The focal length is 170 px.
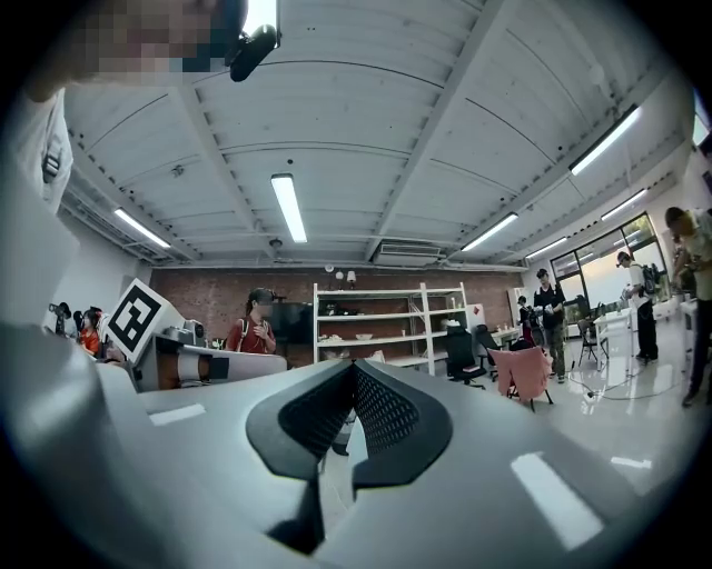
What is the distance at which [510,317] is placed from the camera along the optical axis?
3.771 meters

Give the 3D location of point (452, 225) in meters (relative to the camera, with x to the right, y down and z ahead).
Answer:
(1.706, -0.974, 2.660)

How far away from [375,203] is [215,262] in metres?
3.464

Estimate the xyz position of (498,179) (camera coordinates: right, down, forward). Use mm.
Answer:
(1843, -1297, 1575)

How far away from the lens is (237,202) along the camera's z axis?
5.572 feet

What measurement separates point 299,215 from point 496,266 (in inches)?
192.25

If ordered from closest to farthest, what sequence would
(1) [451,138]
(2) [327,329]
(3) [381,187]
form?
(1) [451,138] → (3) [381,187] → (2) [327,329]

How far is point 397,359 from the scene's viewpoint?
113.50 inches

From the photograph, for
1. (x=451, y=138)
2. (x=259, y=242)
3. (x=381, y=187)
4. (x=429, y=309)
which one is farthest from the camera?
(x=429, y=309)

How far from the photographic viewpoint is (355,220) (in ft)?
8.270

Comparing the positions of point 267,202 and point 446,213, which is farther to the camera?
point 446,213

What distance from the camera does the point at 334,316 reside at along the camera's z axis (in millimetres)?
2650

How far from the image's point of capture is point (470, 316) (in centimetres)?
298.2

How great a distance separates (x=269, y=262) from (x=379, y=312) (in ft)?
8.159

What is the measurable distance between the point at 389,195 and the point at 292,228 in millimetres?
1323

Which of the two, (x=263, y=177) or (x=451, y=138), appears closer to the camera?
(x=451, y=138)

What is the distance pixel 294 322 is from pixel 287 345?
1.565ft

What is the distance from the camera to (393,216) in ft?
7.045

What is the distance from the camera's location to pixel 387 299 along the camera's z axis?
3.443m

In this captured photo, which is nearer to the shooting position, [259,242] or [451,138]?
[451,138]

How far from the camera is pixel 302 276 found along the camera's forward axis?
3.347 m

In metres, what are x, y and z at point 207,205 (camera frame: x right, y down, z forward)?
(-2.063, -1.043, 1.763)

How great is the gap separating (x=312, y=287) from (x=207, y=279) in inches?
95.44
